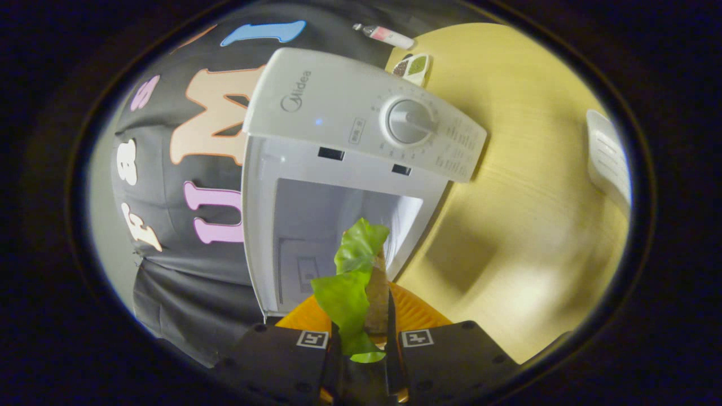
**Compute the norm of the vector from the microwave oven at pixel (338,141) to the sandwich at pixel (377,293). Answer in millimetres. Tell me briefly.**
The distance is about 122 mm.

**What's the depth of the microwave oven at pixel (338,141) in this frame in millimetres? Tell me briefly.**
The camera is 118 mm from the microwave oven at pixel (338,141).

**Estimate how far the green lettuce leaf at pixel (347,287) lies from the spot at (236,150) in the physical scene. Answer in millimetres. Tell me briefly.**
Approximately 525 mm.

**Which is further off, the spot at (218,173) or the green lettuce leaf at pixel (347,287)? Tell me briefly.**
The spot at (218,173) is the more distant one.

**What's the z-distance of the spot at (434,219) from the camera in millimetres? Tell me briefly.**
The depth is 255 mm.

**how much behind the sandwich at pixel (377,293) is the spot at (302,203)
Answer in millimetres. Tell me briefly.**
Approximately 290 mm.

